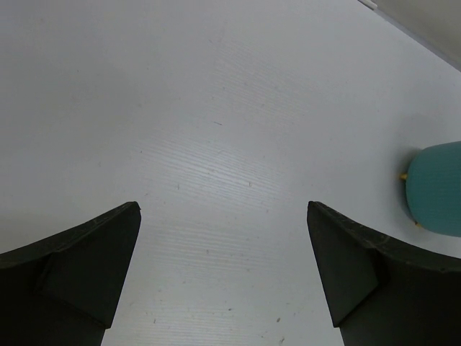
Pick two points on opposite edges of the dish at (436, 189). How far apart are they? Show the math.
Real span: about 13.2 cm
Edges: (430, 146), (430, 231)
Apparent span = 231 - 146 = 85 px
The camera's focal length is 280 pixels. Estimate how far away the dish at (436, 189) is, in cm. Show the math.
Distance from the camera = focal length * real span / apparent span = 280 * 13.2 / 85 = 43.5 cm
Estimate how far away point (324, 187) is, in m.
0.394
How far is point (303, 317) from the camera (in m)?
0.367
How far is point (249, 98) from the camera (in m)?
0.353
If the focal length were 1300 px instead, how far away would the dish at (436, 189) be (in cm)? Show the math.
Distance from the camera = focal length * real span / apparent span = 1300 * 13.2 / 85 = 201.9 cm
